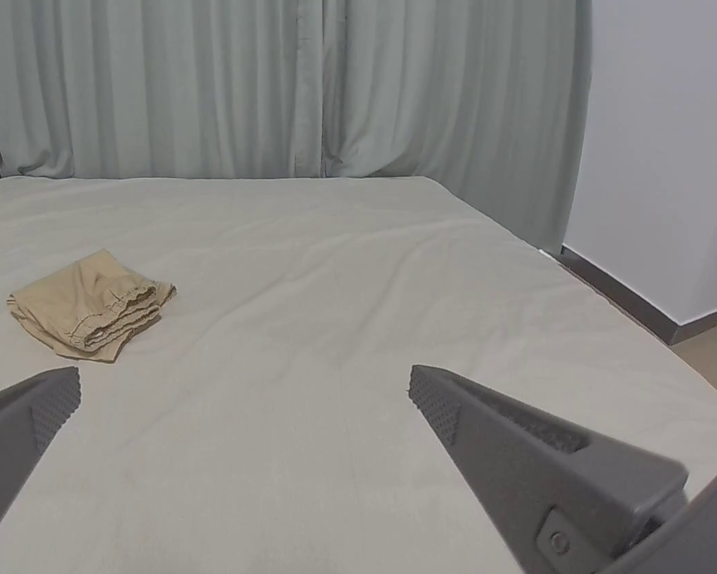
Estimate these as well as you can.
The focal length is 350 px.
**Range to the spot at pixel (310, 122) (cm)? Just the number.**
130

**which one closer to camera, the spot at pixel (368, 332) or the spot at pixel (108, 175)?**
spot at pixel (368, 332)

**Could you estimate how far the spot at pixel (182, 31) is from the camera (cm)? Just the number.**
99

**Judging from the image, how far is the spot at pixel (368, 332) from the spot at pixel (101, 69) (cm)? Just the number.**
140

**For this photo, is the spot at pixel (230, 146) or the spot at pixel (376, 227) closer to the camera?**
spot at pixel (376, 227)

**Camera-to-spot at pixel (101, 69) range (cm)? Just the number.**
97

